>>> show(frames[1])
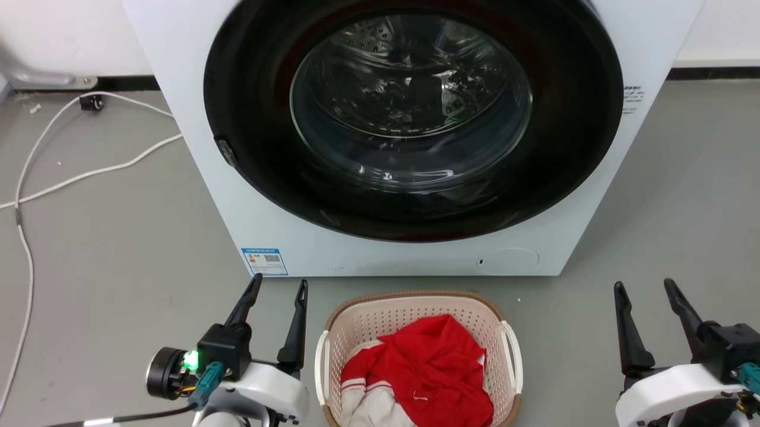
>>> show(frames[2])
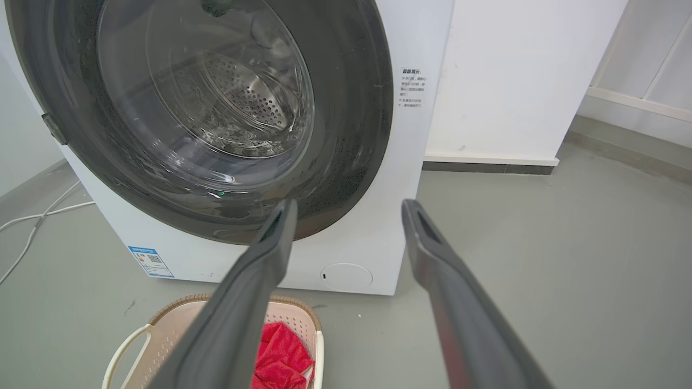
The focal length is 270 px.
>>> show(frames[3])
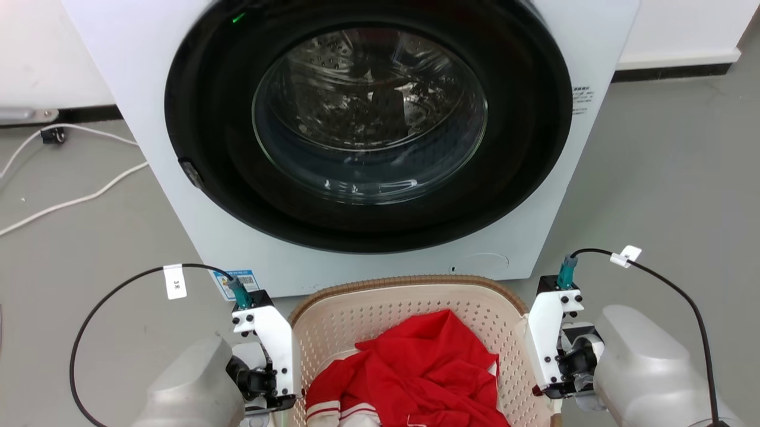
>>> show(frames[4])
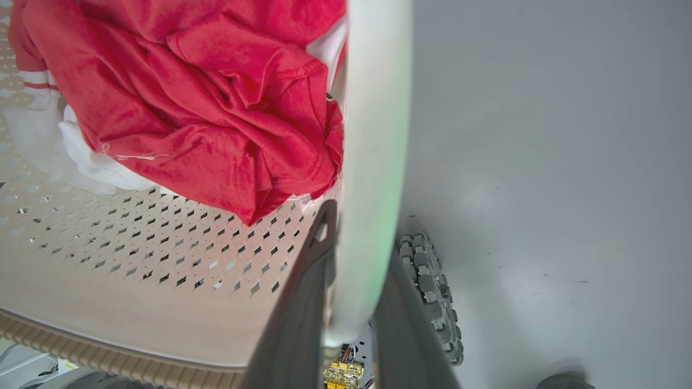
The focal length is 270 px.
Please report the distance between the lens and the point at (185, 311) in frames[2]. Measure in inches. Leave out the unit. 19.2
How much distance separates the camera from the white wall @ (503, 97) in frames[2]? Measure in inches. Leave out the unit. 35.0
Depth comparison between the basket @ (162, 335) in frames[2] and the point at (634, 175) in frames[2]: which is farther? point at (634, 175) in frames[2]
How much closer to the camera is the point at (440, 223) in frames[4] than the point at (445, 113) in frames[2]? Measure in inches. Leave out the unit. 17.5
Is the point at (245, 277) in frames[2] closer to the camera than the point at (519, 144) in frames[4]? Yes.
